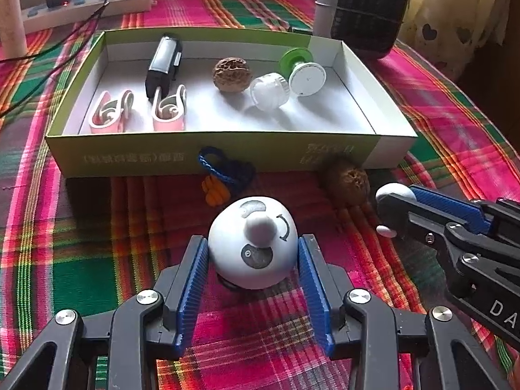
Please work out how wide the white ball-shaped panda toy at pixel (253, 236) is. (in m) Answer in JSON.
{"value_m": 0.038}
What is the distance between the camera and the pink-and-white clip at pixel (169, 112)? (in m) Answer in JSON.
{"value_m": 0.183}
How far away does the white ball-shaped panda toy at pixel (253, 236) sit from the point where this was shot? (in m) Answer in JSON.
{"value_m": 0.111}
